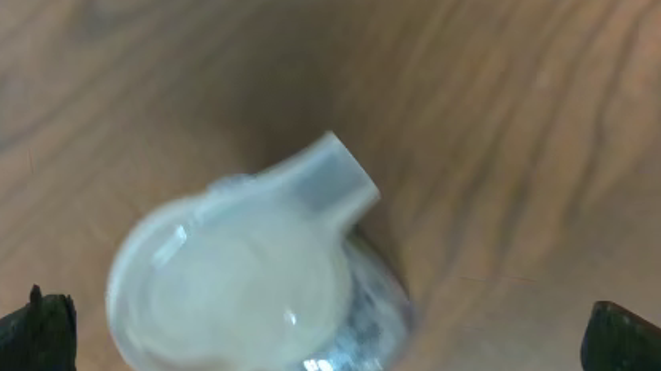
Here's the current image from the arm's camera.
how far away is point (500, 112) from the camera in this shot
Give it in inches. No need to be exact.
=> 10 in.
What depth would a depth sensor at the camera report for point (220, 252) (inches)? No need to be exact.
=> 4 in.
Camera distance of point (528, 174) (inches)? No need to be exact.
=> 10 in.
